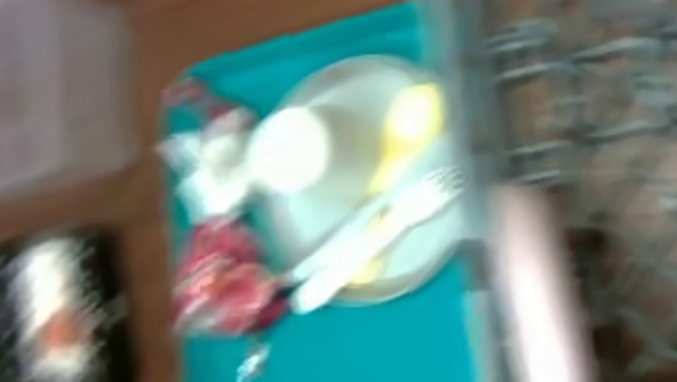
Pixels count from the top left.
<question>Is the separation between pixel 674,326 and the camera under 29 inches? Reply YES or NO.</question>
<answer>YES</answer>
<question>Is the separation between pixel 128,319 and the camera under 10 inches? Reply YES or NO.</question>
<answer>NO</answer>
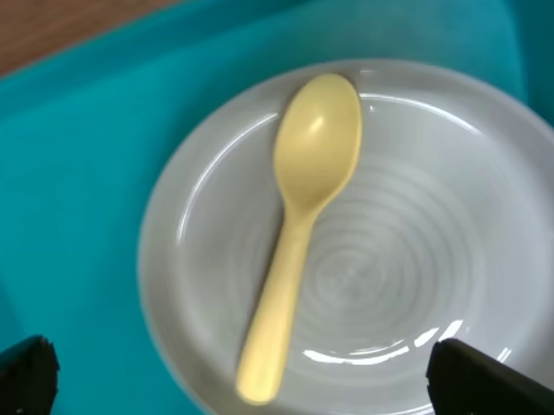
<question>Is the separation between the teal tray at 33,174 and the camera under 20 inches? Reply YES or NO.</question>
<answer>YES</answer>
<question>Is the separation between the grey plate at 472,211 and the camera under 20 inches? Reply YES or NO.</question>
<answer>YES</answer>
